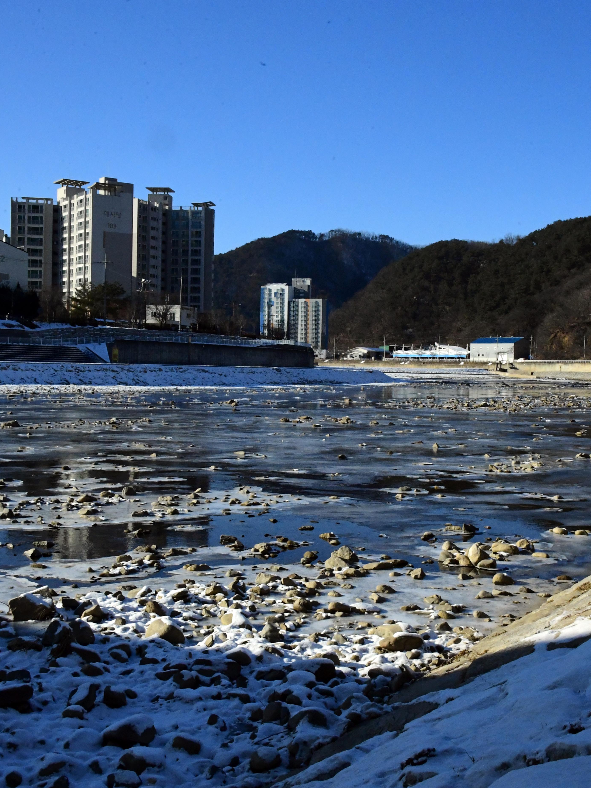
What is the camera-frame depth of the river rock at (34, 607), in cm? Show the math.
Edges: (8, 607), (54, 606)
True span across the line of sight: about 32.0 cm
Apparent span = sqrt((54 - 8)^2 + (607 - 606)^2) = 46 px
Focal length: about 820 px
Depth = focal length * true span / apparent span = 820 * 32.0 / 46 = 570.4 cm
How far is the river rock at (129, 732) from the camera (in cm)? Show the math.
Edges: (102, 735), (155, 728)
True span across the line of sight: about 26.4 cm
Apparent span = sqrt((155 - 102)^2 + (735 - 728)^2) = 53 px
Depth = focal length * true span / apparent span = 820 * 26.4 / 53 = 408.5 cm
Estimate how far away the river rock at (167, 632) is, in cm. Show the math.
Edges: (145, 630), (185, 638)
True span across the line of sight: about 26.6 cm
Apparent span = sqrt((185 - 145)^2 + (638 - 630)^2) = 41 px
Depth = focal length * true span / apparent span = 820 * 26.6 / 41 = 532.0 cm
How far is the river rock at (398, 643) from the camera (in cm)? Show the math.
Edges: (379, 641), (424, 641)
True span across the line of sight: about 28.7 cm
Apparent span = 424 - 379 = 45 px
Depth = focal length * true span / apparent span = 820 * 28.7 / 45 = 523.0 cm
